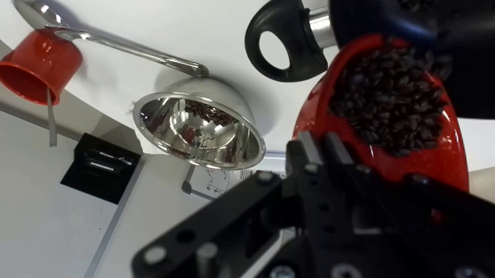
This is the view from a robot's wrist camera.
Is the pot handle at [281, 18]'s width under 0.03 meters?
[A] No
[B] Yes
-> A
What's the z-distance of the red bowl at [440, 162] from the camera?
[A] 0.389 meters
[B] 0.220 meters
-> B
For this image, determine the depth of the pot handle at [281, 18].
[A] 0.249 meters
[B] 2.433 meters
[C] 0.532 meters
[D] 1.138 meters
-> A
